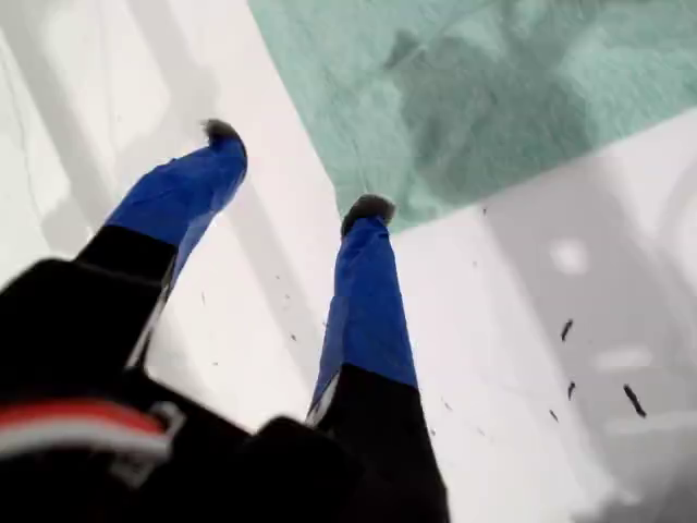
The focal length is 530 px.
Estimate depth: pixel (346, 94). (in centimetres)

28.7

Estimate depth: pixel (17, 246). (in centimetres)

51.8

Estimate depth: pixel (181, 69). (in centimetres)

34.6

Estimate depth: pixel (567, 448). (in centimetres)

27.4

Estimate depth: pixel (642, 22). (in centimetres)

20.7

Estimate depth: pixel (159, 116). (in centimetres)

36.7

